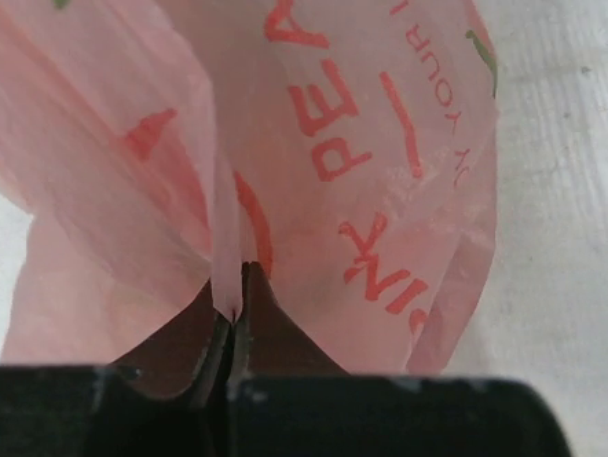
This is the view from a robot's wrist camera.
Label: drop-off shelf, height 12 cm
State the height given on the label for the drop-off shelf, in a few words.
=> 12 cm
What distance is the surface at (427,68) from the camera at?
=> About 0.142 meters
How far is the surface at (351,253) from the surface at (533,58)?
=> About 0.174 meters
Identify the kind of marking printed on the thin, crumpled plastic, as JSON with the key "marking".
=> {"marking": "lettering"}
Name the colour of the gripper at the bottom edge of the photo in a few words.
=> Black
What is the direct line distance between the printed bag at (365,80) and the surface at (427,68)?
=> About 0.020 meters
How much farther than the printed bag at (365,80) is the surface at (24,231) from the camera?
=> About 0.190 meters
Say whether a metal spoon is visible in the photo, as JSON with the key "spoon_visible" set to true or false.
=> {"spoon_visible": false}
